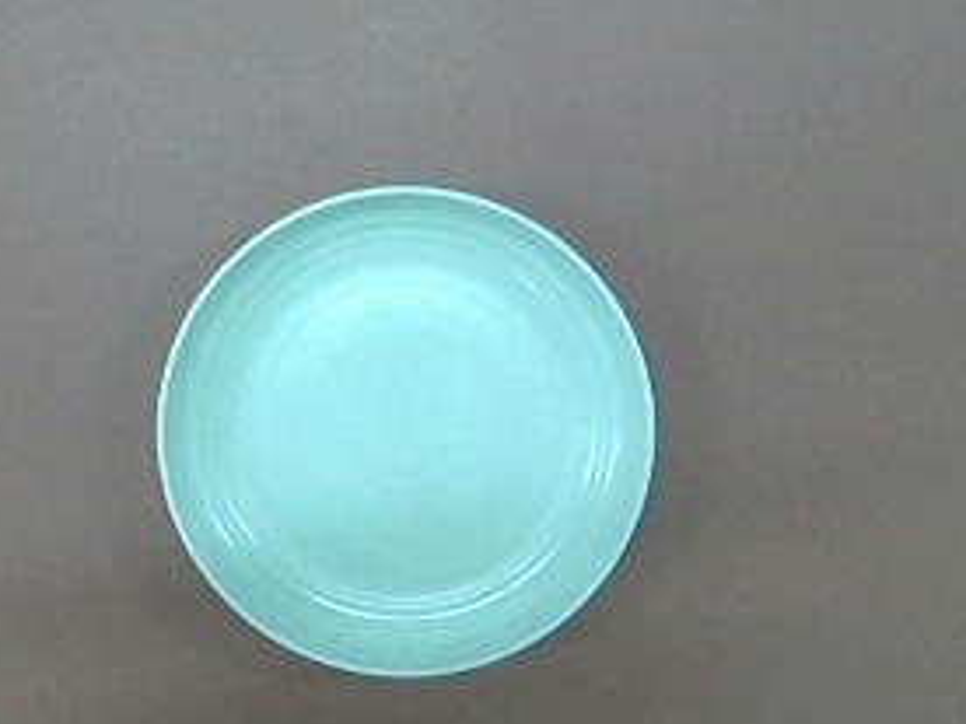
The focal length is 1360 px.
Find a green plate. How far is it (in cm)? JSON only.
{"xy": [404, 393], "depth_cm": 55.9}
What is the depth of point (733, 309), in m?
0.556
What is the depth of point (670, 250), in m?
0.555
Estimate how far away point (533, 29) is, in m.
0.547
